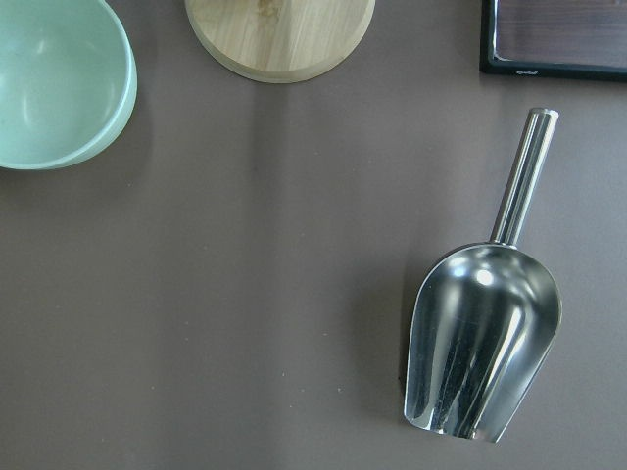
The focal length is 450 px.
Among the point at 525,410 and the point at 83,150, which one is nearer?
the point at 83,150

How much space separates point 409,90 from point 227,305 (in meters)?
0.219

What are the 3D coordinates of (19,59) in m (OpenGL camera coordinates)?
(-0.222, 0.131, -0.339)

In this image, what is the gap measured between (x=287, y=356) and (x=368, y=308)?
0.072 meters

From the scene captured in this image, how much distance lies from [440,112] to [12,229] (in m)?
0.345

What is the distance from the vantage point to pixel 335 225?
349 mm

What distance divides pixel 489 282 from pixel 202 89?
0.856ft

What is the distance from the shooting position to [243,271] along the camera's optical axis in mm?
347

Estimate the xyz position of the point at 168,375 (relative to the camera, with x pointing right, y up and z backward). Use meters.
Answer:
(-0.111, -0.107, -0.342)

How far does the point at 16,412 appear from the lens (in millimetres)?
340

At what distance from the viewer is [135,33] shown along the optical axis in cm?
36.0

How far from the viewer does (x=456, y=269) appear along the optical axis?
0.316 meters

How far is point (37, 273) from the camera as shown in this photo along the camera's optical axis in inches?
13.66

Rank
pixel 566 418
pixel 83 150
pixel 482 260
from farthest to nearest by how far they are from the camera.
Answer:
pixel 566 418
pixel 482 260
pixel 83 150

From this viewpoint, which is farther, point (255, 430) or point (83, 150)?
point (255, 430)

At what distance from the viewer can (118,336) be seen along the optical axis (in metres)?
0.344

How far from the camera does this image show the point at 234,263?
13.68 inches

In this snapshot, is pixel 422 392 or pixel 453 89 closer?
pixel 422 392

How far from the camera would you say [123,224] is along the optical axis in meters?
0.350

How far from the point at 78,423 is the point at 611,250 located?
1.397 ft

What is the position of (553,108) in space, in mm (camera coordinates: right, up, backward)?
(187, 98, -355)

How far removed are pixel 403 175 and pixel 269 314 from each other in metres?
0.148

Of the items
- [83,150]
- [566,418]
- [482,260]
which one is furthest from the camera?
[566,418]
